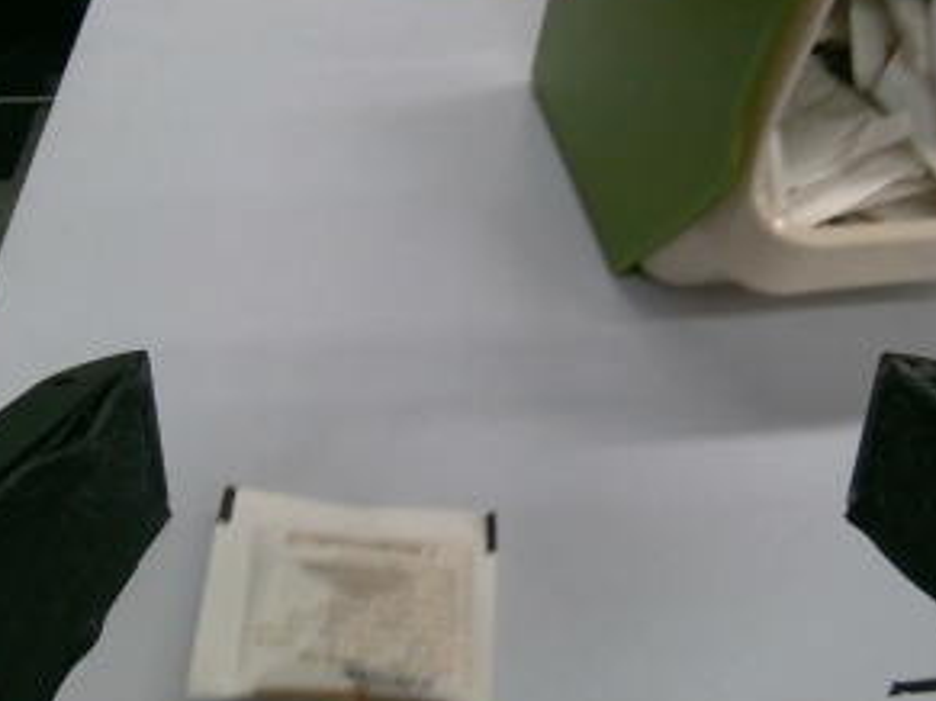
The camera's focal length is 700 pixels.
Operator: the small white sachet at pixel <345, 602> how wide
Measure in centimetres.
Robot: Approximately 4.5 cm.
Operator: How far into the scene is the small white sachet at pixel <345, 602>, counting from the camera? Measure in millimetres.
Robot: Approximately 157 mm.
